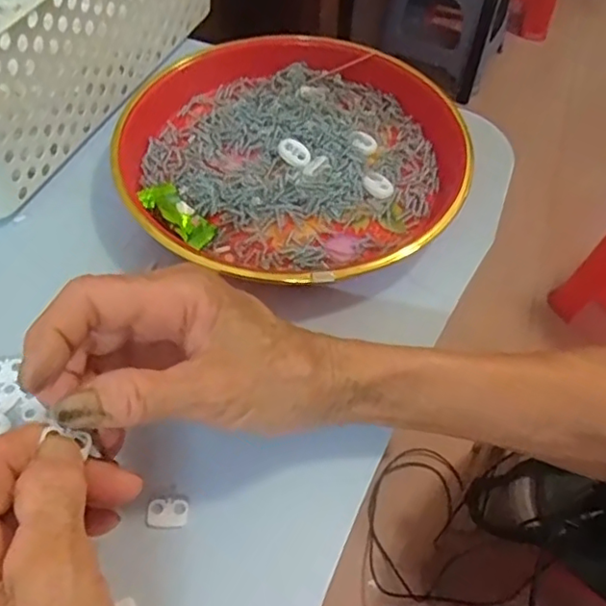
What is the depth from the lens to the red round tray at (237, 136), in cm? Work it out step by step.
Edge pixels: (110, 158), (473, 158)
Real size across the line of sight ≈ 23.8 cm
Apparent size = 473 - 110 = 363 px
Focal length ≈ 620 px
Depth = focal length · real size / apparent size = 620 · 23.8 / 363 = 40.7 cm
